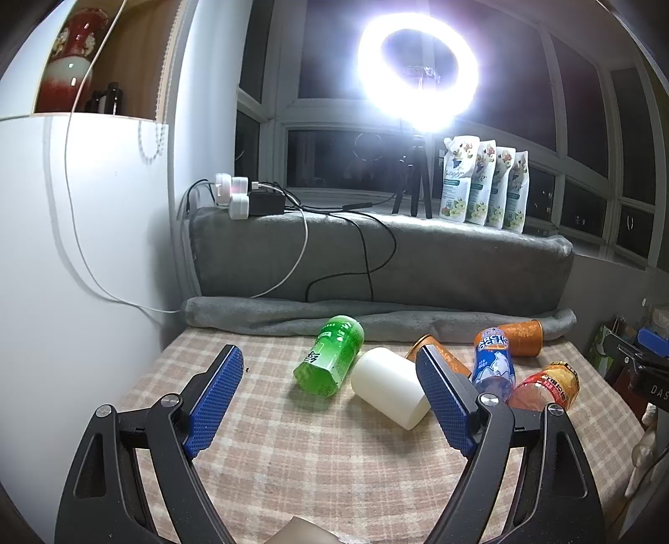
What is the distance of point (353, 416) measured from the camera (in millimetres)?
280

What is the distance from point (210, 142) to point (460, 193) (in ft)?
2.007

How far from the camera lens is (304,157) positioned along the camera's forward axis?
3.576 ft

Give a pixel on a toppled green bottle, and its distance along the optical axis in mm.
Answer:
(333, 356), 308 mm

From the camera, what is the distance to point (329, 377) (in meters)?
0.289

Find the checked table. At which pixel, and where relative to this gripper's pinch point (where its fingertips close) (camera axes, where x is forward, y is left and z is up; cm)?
(259, 473), offset (6.4, 6.9, -15.8)

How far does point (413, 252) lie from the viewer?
1.369 feet

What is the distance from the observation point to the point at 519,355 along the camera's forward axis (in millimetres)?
352

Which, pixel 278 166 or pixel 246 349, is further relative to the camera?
pixel 278 166

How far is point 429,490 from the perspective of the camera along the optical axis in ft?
0.577

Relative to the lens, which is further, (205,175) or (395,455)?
(205,175)

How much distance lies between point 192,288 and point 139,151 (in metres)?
0.284

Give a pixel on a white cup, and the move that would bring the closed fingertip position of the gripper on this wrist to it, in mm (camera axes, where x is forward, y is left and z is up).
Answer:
[387, 387], offset (128, -63, -83)

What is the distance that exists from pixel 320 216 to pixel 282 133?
83.2 cm

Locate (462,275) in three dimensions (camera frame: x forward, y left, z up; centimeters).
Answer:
(42.5, -24.0, 0.7)

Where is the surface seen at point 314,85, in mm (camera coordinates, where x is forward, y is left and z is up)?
(918, 69, 870)

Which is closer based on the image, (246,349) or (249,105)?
(246,349)

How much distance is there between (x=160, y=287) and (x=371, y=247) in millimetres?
396

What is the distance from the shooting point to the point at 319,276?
17.47 inches

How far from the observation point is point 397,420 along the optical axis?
0.248 meters
